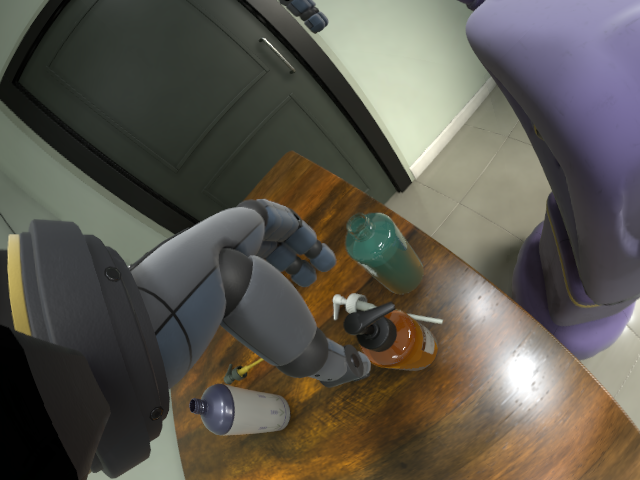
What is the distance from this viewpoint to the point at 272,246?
0.487ft

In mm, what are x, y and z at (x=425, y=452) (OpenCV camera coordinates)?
(125, 252, 189)

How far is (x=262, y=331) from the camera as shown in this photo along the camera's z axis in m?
0.070

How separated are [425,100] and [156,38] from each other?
54.68 inches

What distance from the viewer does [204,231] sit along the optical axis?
2.85 inches

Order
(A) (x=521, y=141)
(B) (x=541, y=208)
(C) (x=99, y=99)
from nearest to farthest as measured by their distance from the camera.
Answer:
(C) (x=99, y=99) → (B) (x=541, y=208) → (A) (x=521, y=141)

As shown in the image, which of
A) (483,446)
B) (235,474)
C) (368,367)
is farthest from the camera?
(235,474)

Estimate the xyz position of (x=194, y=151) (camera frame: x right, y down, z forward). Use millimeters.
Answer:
(-522, -368, 870)

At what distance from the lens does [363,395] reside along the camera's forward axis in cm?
28.1

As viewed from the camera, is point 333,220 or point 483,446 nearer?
point 483,446

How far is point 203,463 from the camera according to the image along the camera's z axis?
35.6 cm

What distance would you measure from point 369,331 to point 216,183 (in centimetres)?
99.8

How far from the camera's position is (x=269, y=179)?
0.832 m

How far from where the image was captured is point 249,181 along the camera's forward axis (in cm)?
104.6

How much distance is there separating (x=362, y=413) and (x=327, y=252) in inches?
9.94

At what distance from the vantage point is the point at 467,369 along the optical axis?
21.9cm

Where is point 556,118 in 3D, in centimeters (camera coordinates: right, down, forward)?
(17.9, -9.2, 10.3)

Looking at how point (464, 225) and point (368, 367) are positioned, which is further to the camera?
point (464, 225)

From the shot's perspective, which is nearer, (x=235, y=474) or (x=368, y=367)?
(x=368, y=367)

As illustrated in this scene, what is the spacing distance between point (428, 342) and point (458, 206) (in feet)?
3.740

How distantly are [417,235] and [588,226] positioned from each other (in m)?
0.255

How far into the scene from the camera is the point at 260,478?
0.274 meters

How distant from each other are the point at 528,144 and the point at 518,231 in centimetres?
61.1
